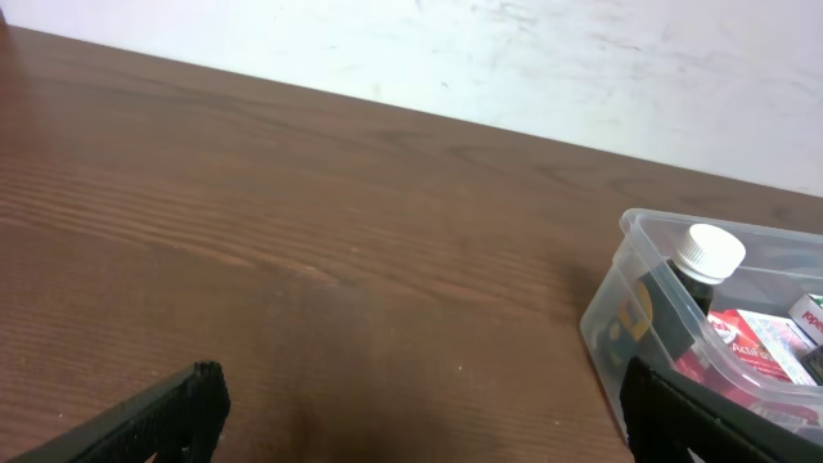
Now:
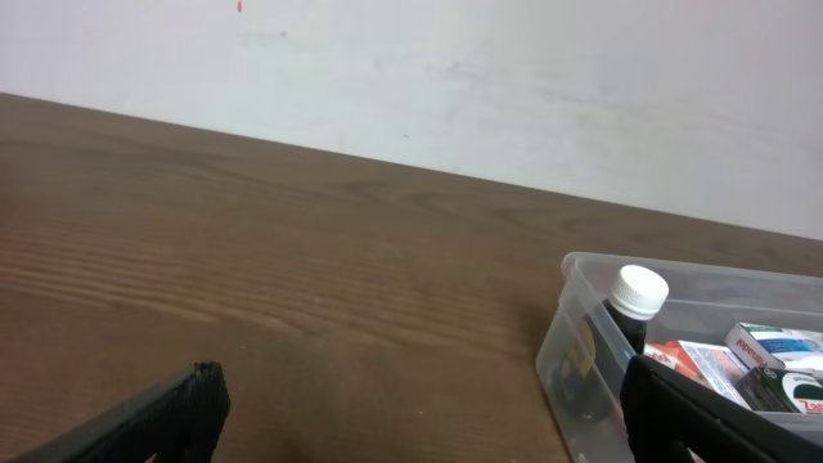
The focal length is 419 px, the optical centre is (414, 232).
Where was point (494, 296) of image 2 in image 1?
[536, 254]
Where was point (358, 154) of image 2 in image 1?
[394, 104]
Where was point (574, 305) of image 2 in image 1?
[631, 265]
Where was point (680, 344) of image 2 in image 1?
[740, 313]
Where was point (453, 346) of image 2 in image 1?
[493, 303]
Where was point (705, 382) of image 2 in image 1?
[766, 355]
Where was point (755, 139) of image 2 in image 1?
out of view
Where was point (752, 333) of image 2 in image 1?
[820, 306]
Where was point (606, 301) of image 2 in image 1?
[670, 262]
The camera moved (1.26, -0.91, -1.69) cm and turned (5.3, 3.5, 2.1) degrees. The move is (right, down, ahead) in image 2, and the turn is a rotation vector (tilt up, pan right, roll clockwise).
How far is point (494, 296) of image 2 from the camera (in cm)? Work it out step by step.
Same point in image 1: (536, 254)
Lens distortion: small
Corrected for the turn = (536, 254) rotated by (-5.3, -3.5, -2.1) degrees = (511, 288)
Parallax in x = 511 - 494 = 17 px
Pixels from centre = 511 - 414 = 97 px
Depth = (focal length * move right - pixels from centre * move ahead) / parallax = (419 * 1.26 - 97 * (-1.69)) / 17 = (527.94 - (-163.93)) / 17 = 691.87 / 17 = 40.7 cm
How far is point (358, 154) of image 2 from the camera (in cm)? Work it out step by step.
Same point in image 1: (394, 104)
Lens distortion: small
Corrected for the turn = (394, 104) rotated by (-5.3, -3.5, -2.1) degrees = (365, 146)
Parallax in y = 146 - 154 = -8 px, too small to triangulate
Estimated depth ~ 61.1 cm
